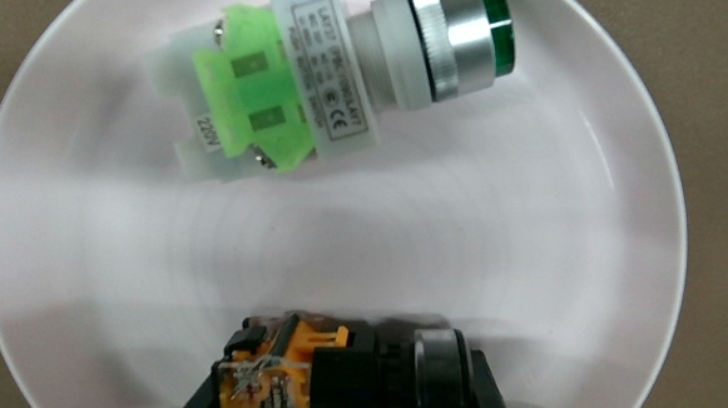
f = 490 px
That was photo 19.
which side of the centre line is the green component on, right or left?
Left.
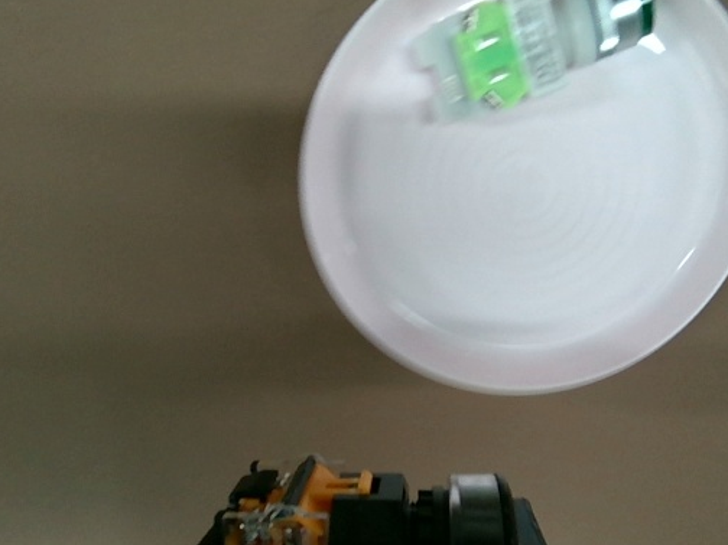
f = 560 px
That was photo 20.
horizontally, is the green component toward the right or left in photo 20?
Right.
